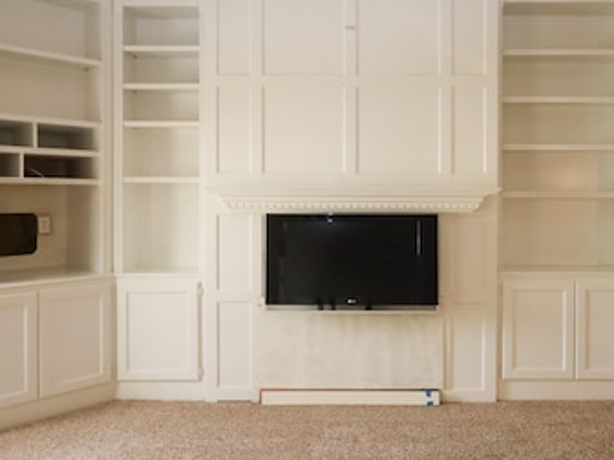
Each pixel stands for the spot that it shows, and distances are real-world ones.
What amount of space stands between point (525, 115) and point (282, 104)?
5.87ft

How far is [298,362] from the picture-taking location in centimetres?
396

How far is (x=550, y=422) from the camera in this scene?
141 inches

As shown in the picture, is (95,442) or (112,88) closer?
(95,442)

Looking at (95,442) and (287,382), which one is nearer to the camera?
(95,442)

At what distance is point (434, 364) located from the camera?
3921 millimetres

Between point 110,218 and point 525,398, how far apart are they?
2.96m

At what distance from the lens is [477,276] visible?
3935 millimetres

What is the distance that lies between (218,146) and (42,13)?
146 centimetres

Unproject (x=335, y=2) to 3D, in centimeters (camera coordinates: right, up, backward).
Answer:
(18, 146, -388)

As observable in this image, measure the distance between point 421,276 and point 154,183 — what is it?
197 centimetres

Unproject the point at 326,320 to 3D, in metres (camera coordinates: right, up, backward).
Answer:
(0.13, -0.58, -3.95)

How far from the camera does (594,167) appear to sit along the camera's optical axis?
4364 millimetres

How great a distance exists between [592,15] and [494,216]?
1.73 m

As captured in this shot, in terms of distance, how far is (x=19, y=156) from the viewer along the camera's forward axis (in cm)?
365

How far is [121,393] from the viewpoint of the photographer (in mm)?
4067

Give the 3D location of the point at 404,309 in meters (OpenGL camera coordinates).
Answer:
(0.61, -0.49, -3.83)

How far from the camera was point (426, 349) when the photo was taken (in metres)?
3.92

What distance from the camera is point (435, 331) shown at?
392 centimetres

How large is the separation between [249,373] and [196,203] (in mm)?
1238
